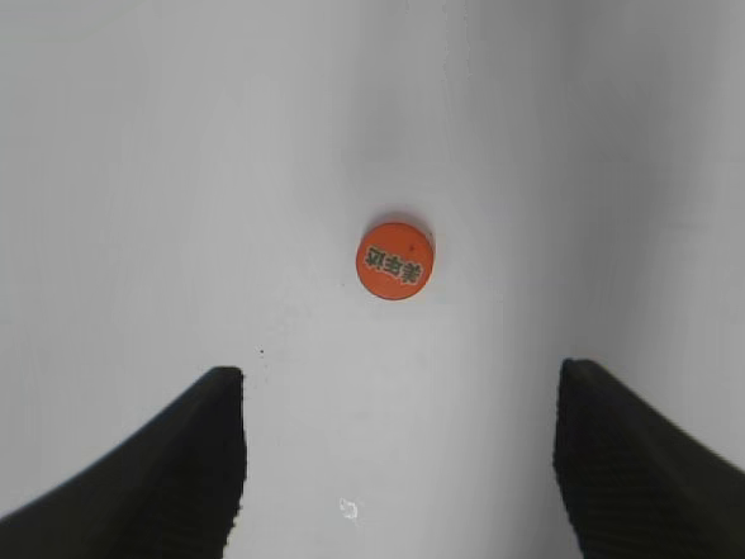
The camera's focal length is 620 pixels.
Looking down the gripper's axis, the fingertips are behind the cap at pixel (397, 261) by 11 cm.
